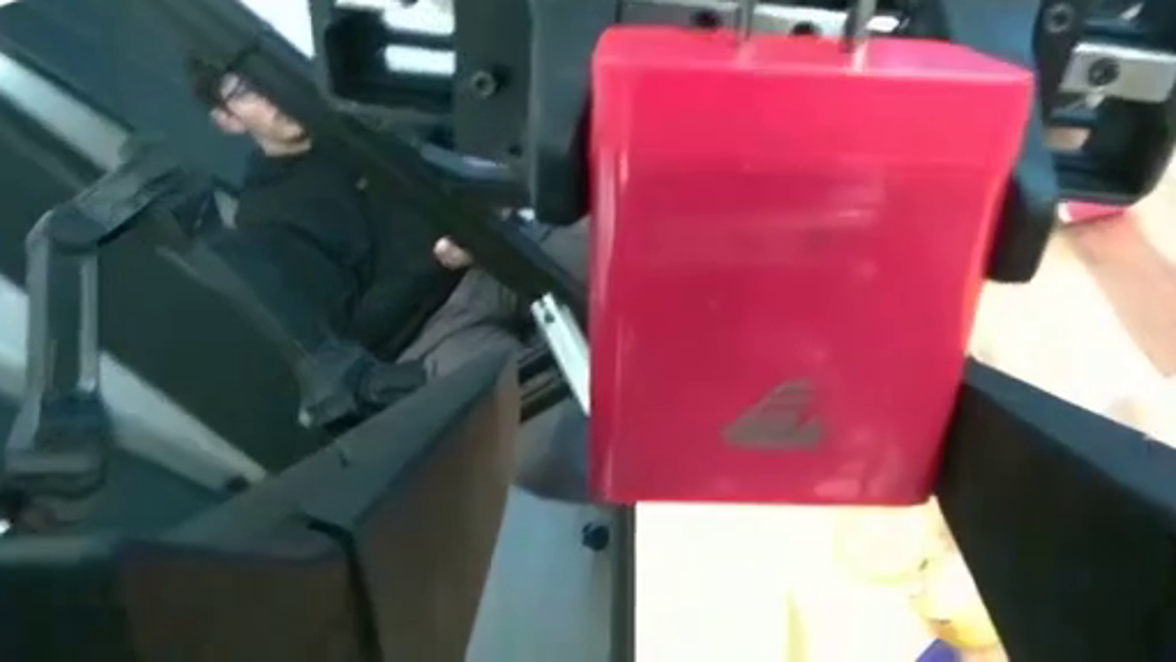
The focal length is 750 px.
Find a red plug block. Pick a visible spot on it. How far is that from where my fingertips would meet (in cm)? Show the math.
Where the fingertips would meet: pixel (729, 373), depth ≈ 10.9 cm
Red plug block: pixel (805, 162), depth ≈ 8.0 cm
Forward = object depth − fingertip depth = 8.0 − 10.9 = -2.9 cm
Right of the fingertips ≈ 0.5 cm
Down from the fingertips ≈ -2.7 cm
Total distance = √(forward² + right² + down²) = √((-2.9)² + 0.5² + (-2.7)²) = 4.0 cm
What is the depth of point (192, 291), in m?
2.264
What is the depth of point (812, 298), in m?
0.086
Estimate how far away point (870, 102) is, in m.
0.077
